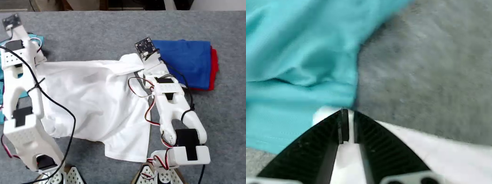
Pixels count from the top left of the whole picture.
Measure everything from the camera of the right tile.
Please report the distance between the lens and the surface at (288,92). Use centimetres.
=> It's roughly 17.3 cm from the lens.
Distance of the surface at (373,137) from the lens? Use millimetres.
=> Maybe 107 mm.
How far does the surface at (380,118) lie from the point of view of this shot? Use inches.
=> Close to 7.9 in.
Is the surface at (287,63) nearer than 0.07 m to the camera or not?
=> No.
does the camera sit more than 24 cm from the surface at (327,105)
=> No.
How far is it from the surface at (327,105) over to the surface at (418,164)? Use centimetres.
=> That's roughly 10.7 cm.
